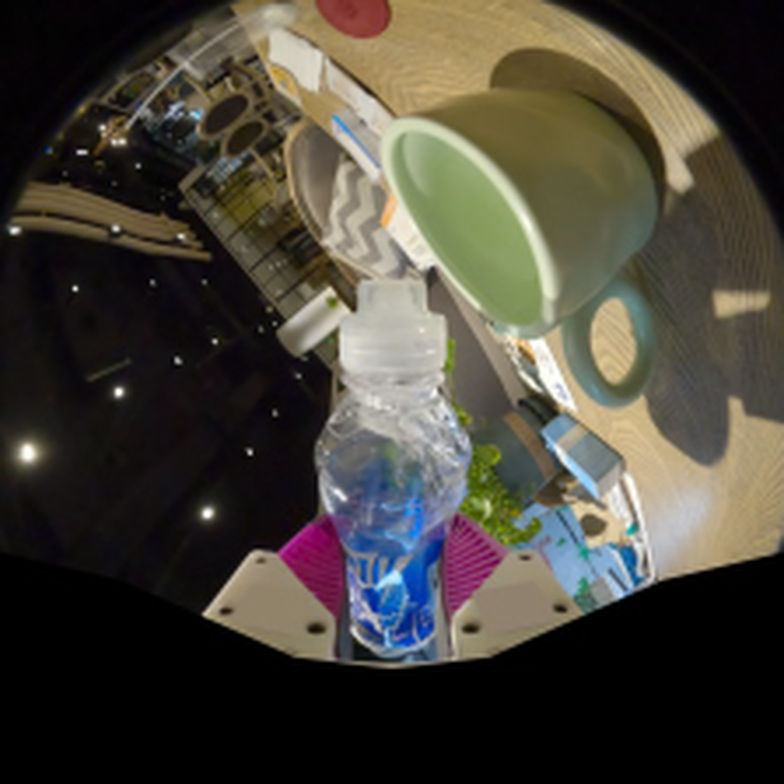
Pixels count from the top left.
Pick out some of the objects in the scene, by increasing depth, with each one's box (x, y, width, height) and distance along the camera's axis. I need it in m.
green mug: [382, 88, 276, 318], 0.061 m
light blue box: [542, 413, 84, 87], 0.276 m
green plant: [444, 340, 95, 206], 0.354 m
gray zigzag cushion: [322, 154, 88, 126], 1.025 m
white cylinder: [276, 287, 74, 70], 5.149 m

